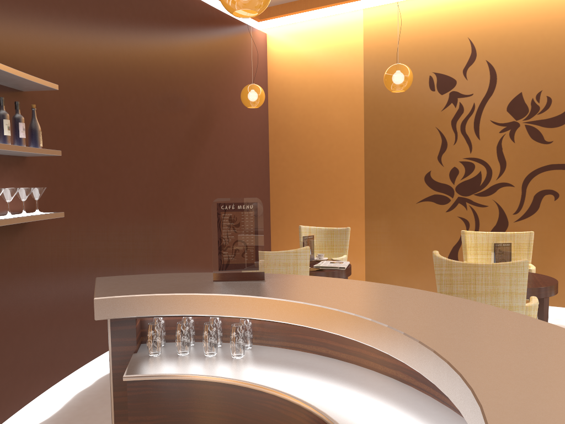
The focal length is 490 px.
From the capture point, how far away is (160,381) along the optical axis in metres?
2.00

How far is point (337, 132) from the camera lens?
6.83m

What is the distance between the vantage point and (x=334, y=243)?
631cm

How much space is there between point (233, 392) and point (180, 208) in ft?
12.6

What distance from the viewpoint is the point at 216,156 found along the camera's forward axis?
624 centimetres

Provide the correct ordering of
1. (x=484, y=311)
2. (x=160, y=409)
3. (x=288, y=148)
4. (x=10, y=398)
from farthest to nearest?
1. (x=288, y=148)
2. (x=10, y=398)
3. (x=160, y=409)
4. (x=484, y=311)

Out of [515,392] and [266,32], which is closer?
[515,392]

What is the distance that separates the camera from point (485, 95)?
5.85 metres

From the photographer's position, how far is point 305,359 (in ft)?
6.97

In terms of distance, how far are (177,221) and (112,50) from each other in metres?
1.93

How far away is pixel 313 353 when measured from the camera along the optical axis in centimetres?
219

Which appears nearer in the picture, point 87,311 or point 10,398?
point 10,398

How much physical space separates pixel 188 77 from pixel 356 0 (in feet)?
7.73

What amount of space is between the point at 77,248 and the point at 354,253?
391 cm

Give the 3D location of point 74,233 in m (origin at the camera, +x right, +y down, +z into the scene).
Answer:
(-1.67, 0.17, 3.94)

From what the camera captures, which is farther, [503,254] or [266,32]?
[266,32]

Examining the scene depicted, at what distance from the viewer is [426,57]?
6171mm

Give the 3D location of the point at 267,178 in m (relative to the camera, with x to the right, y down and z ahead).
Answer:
(-0.23, -0.50, 7.37)

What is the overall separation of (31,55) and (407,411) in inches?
132

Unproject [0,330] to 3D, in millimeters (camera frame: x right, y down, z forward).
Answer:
(-1778, 750, 3088)

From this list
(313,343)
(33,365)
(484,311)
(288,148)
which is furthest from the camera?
(288,148)

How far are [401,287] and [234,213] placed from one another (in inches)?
34.5

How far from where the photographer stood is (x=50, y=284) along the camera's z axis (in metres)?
3.64
